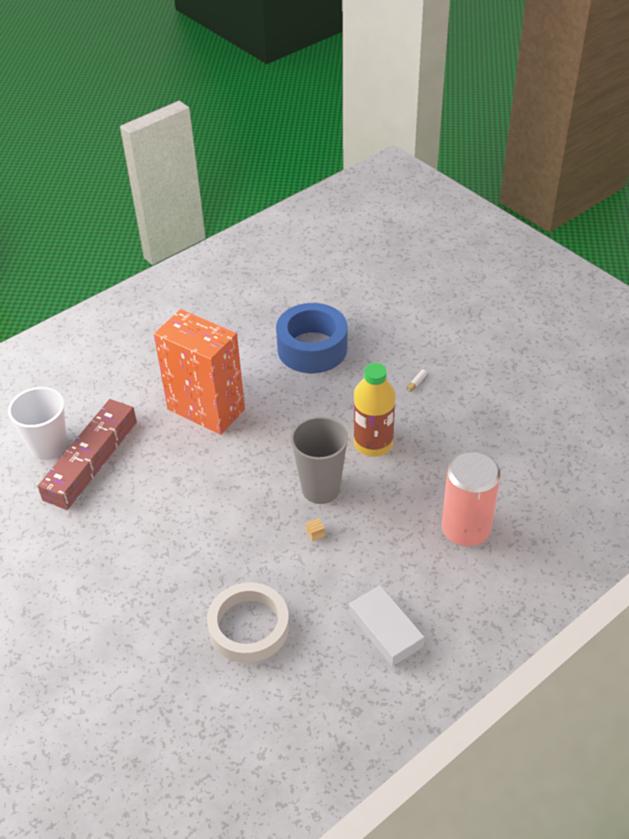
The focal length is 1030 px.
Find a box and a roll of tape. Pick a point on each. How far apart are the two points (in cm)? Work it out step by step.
Box: at (201, 370), depth ~ 143.1 cm
Roll of tape: at (314, 351), depth ~ 156.3 cm
Gap across the image ~ 16.1 cm
Depth gap = 156.3 - 143.1 = 13.2 cm
Distance = sqrt(gap across the image**2 + depth gap**2) = sqrt(16.1**2 + 13.2**2) = 20.8 cm
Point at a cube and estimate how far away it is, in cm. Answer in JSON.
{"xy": [315, 529], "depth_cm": 137.0}
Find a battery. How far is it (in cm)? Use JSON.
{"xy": [416, 380], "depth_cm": 156.6}
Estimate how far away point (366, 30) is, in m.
2.44
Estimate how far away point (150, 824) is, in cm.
112.8
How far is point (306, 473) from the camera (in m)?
1.37
